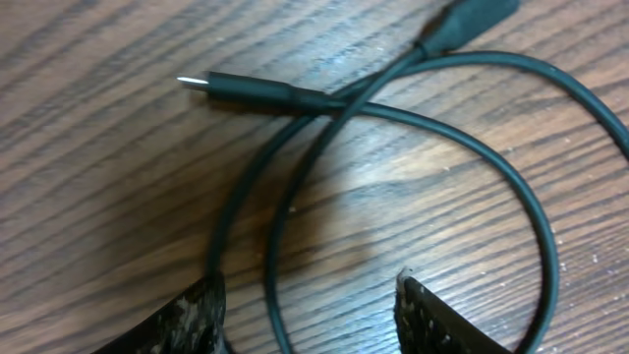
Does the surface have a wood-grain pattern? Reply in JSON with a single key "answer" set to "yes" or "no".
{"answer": "yes"}
Report the depth value at point 58,289. Round it.
10 cm.
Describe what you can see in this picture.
A dark cable with a connector at each end lies in loops on a brown wood-grain surface, with the tips of two dark gripper fingers at the bottom edge.
How far would I have to move to get from the plug at 212,83 to point 25,79 in a straight line? Round it.
6 cm.
Length of the straight line joining point 113,237 and point 346,156? Round it.
8 cm.
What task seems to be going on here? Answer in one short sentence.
The gripper seems to be getting ready to handle a cable.
